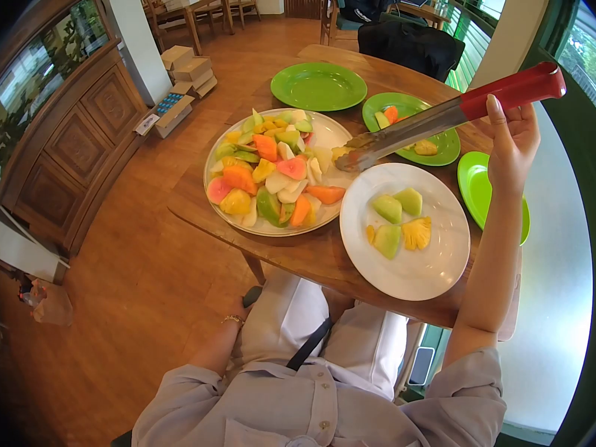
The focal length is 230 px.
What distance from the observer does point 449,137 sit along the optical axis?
1.275 ft

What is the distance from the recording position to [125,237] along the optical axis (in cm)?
117.6

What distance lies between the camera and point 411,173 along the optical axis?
0.347 m

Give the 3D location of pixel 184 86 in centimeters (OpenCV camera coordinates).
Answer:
(-96.3, -113.8, 149.1)

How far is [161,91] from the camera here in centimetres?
155.6

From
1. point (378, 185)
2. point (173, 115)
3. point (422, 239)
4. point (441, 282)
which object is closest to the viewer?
point (441, 282)

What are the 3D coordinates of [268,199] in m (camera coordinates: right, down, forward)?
(-0.042, -0.033, 0.316)

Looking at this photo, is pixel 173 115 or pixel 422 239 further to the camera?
pixel 173 115

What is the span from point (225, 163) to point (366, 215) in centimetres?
22.6

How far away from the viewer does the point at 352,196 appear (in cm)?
31.9

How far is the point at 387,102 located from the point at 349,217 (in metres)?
0.302

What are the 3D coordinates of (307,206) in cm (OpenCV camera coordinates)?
(1.3, -2.2, 30.2)

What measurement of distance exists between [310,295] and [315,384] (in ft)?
0.890

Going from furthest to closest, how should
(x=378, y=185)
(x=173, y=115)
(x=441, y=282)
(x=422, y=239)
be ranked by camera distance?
1. (x=173, y=115)
2. (x=378, y=185)
3. (x=422, y=239)
4. (x=441, y=282)

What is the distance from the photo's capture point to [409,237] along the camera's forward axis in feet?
1.031

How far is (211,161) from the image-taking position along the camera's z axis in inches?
14.31

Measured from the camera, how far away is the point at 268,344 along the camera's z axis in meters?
0.427

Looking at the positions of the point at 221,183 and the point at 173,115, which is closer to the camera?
the point at 221,183

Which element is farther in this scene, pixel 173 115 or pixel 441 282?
pixel 173 115

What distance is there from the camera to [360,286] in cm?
29.5

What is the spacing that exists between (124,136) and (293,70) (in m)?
1.630

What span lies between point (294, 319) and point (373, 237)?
0.870ft

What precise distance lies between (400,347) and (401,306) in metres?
0.286
